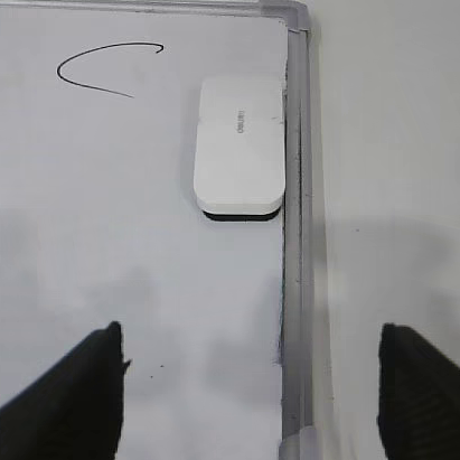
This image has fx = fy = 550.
In the real world, how wide is the eraser at <240, 142>? I'd estimate 6.5 centimeters.
I'd like the distance from the camera to the eraser at <240, 142>. 40.8 centimeters.
